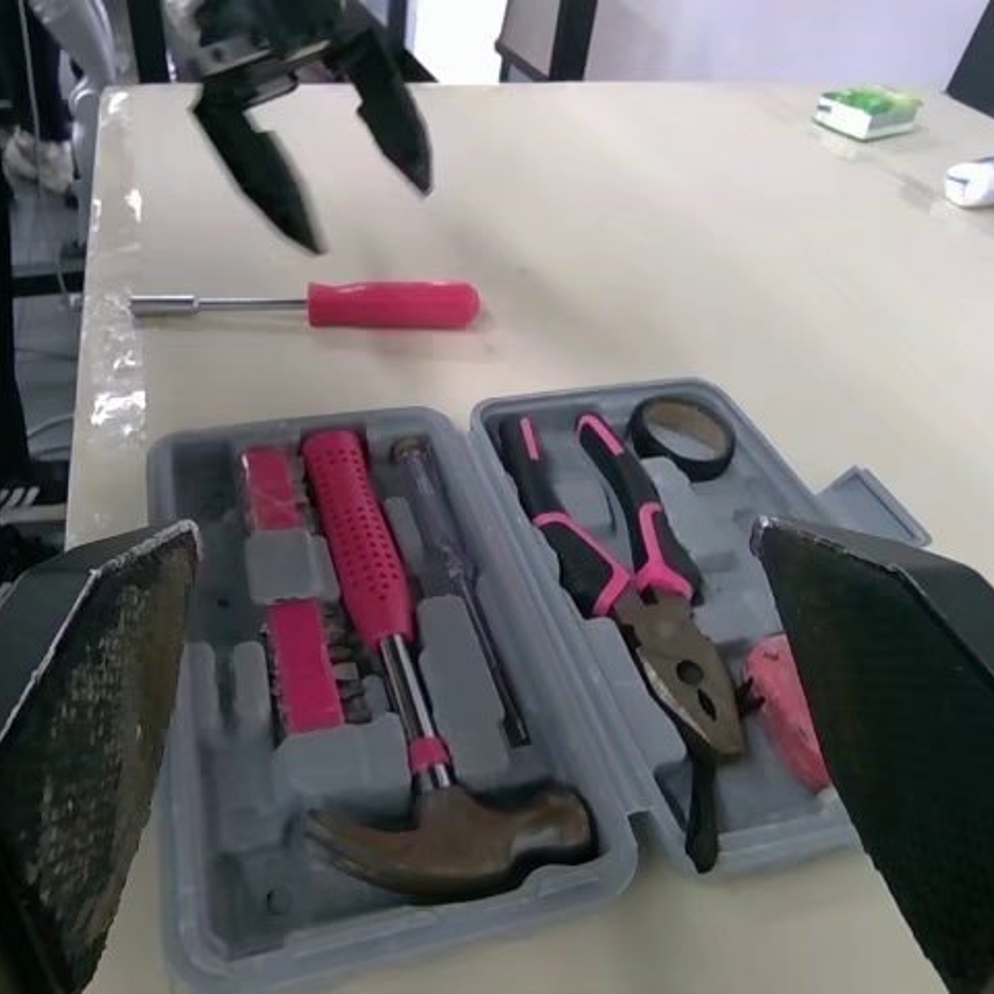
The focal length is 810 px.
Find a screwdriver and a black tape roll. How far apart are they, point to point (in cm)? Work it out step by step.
Screwdriver: pixel (355, 305), depth ≈ 41.2 cm
Black tape roll: pixel (678, 415), depth ≈ 35.1 cm
Offset across the image ≈ 15.7 cm
Depth offset = 41.2 - 35.1 = 6.1 cm
Total distance = √(offset across the image² + depth offset²) = √(15.7² + 6.1²) = 16.8 cm
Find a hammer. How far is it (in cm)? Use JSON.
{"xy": [466, 848], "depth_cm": 21.5}
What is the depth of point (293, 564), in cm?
27.7
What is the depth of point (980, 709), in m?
0.062
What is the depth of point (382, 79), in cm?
36.4
